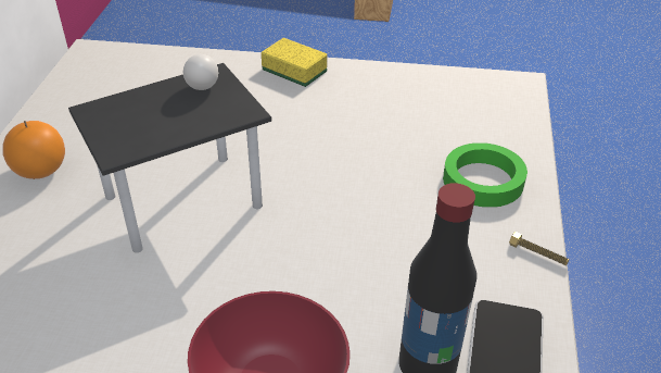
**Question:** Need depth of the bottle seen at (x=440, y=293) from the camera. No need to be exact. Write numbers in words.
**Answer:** Sixty-five centimetres.

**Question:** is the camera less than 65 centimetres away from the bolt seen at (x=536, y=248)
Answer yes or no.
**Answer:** No.

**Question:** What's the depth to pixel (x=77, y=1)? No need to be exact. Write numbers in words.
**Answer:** Two hundred fifty-six centimetres.

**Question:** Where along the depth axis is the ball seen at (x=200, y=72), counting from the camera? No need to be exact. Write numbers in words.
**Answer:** Eighty-six centimetres.

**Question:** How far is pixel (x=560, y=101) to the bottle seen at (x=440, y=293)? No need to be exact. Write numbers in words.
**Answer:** One hundred eighty-one centimetres.

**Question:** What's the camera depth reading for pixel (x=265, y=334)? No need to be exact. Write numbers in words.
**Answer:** Seventy-seven centimetres.

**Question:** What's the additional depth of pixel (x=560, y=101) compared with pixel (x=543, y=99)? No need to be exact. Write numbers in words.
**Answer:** One hundred eighteen centimetres.

